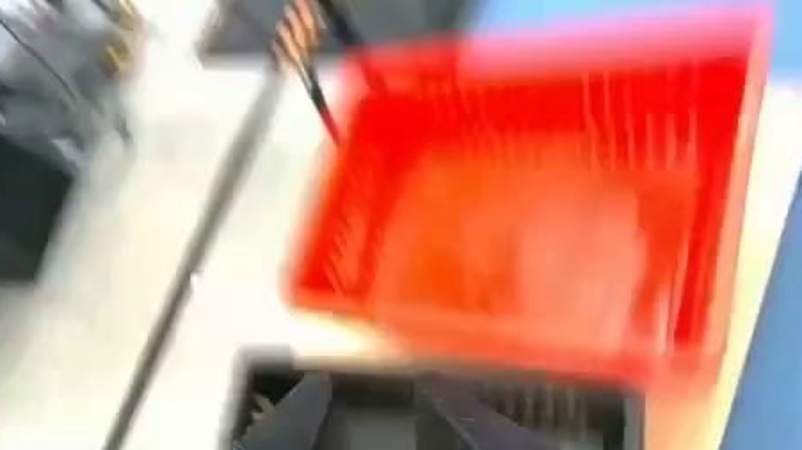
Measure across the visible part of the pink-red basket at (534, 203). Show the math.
Actual size ≈ 14.6 cm
Opposite edges: (344, 144), (742, 201)
Size in pixels = √((742 - 344)² + (201 - 144)²) = 402 px
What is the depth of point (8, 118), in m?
2.135
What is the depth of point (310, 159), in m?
1.562
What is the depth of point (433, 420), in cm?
9.0
